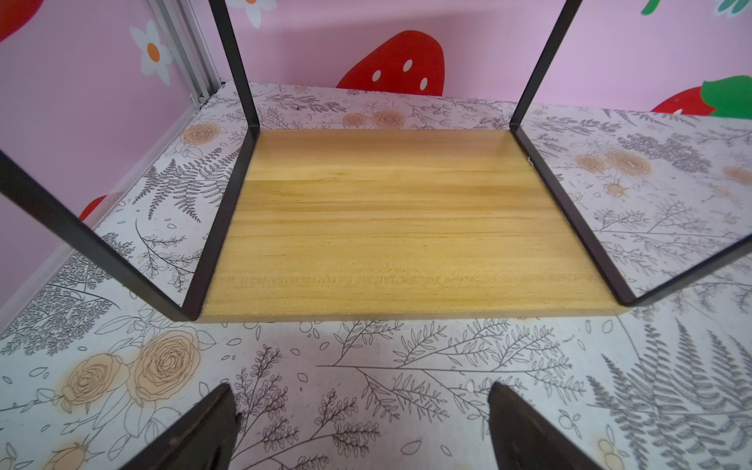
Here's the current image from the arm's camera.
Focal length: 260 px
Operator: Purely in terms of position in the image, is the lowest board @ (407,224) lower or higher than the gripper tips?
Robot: Higher
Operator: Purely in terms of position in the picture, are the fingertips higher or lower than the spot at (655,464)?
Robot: Higher
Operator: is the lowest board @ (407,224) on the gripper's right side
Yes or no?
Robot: Yes
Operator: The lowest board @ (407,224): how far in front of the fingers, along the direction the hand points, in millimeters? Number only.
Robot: 133
